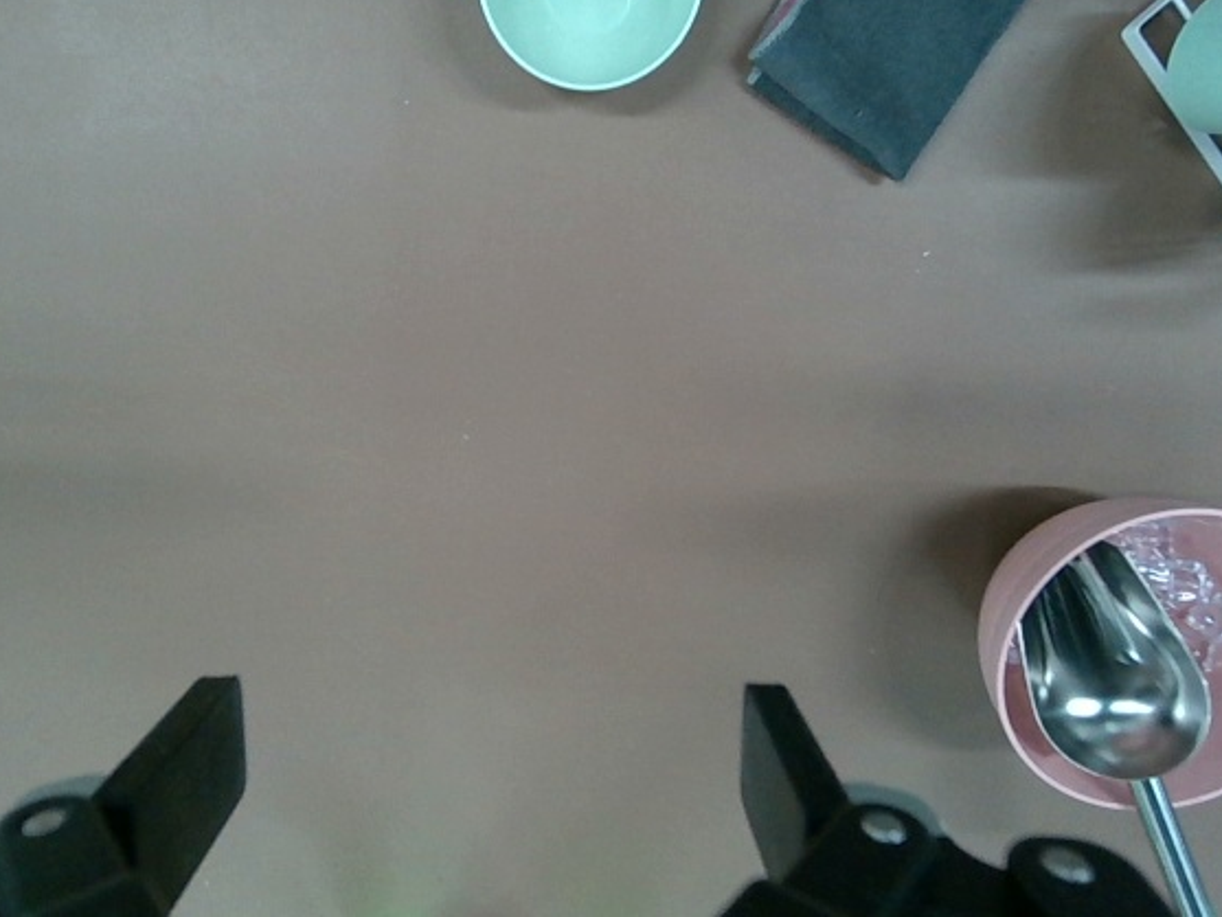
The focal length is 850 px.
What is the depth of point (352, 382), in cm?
54.7
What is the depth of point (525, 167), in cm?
51.5
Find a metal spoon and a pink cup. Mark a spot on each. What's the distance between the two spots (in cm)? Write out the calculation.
Metal spoon: at (1109, 683), depth ≈ 52.0 cm
Pink cup: at (1019, 602), depth ≈ 48.5 cm
Gap in the image plane ≈ 9.6 cm
Depth gap = 52.0 − 48.5 = 3.5 cm
Total distance = √(gap in the image plane² + depth gap²) = √(9.6² + 3.5²) = 10.2 cm
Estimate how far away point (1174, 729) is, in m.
0.503
